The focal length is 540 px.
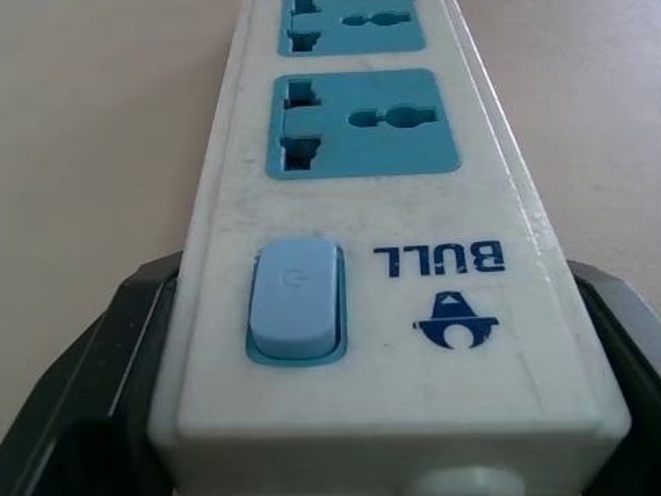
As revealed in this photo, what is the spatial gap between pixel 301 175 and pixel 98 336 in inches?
1.54

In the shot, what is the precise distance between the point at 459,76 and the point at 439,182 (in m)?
0.034

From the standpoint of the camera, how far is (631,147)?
5.34 inches

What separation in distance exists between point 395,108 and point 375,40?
2.7 cm

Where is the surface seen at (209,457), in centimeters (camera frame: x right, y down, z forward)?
(-1.4, 2.4, 6.3)

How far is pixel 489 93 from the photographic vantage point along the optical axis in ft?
0.338

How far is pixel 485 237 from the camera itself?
77 mm

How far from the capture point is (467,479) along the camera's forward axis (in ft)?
0.211

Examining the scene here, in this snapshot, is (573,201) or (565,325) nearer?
(565,325)

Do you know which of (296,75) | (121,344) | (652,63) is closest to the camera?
(121,344)

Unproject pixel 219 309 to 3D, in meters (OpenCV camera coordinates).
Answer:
(-0.014, 0.008, 0.069)

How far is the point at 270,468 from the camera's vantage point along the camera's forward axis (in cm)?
6.5

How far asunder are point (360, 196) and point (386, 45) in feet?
0.162

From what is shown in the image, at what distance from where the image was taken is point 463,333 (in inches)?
2.63

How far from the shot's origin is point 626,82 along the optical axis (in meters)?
0.155

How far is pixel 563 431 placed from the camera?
0.060m

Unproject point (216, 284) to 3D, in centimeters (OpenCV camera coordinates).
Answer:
(-1.5, 0.5, 7.2)

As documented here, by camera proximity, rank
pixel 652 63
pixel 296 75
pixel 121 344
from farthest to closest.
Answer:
pixel 652 63
pixel 296 75
pixel 121 344

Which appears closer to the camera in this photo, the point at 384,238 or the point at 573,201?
the point at 384,238

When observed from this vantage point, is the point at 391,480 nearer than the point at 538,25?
Yes

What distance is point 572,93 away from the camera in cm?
15.2

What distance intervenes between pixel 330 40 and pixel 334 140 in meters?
0.037
